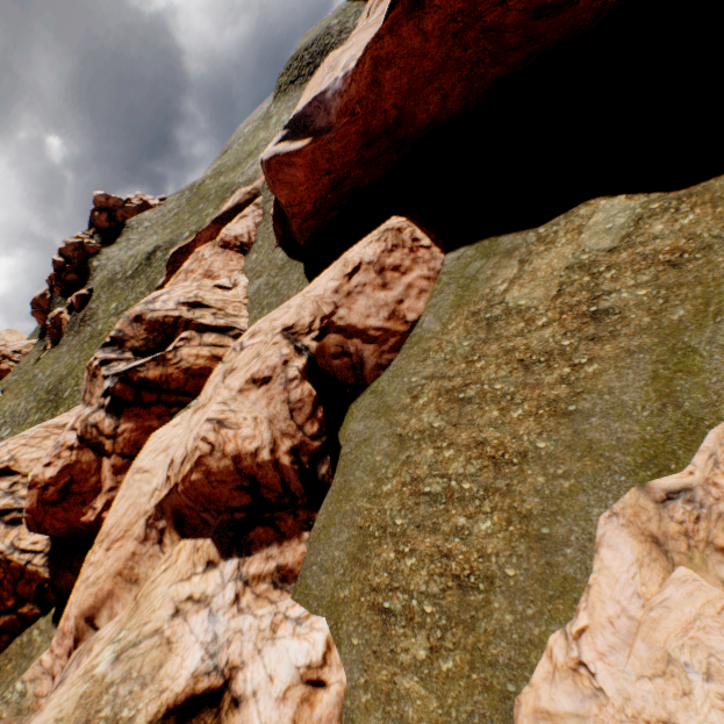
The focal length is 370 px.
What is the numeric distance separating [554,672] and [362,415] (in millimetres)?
8434

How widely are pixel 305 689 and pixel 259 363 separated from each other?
953cm

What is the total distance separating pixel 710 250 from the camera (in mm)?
9083

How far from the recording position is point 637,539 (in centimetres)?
664

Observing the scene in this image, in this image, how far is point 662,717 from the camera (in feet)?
15.8

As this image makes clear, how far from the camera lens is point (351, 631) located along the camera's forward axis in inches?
373

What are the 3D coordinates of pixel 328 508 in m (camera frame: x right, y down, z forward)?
(-1.09, 4.71, 11.91)

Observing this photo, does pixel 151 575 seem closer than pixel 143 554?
Yes

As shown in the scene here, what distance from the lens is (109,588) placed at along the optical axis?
14767 millimetres

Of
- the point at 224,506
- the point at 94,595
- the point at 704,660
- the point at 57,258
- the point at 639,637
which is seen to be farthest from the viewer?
the point at 57,258

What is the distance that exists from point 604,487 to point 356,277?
11135 millimetres

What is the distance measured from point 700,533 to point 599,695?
3.07m

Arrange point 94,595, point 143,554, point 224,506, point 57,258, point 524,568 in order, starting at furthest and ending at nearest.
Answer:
point 57,258, point 94,595, point 143,554, point 224,506, point 524,568

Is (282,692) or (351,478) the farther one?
(351,478)

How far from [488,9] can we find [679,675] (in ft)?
69.9

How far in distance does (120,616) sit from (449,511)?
40.4 ft

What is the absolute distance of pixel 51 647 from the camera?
16705 mm

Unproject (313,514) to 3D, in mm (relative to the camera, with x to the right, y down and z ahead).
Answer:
(-1586, 4934, 12003)

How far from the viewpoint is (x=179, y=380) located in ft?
69.7

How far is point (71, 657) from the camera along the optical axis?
14.9 meters

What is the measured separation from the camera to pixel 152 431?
20305 mm

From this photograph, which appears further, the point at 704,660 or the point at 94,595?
the point at 94,595

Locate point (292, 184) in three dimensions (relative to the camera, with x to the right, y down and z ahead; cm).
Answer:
(-412, -1044, 2188)
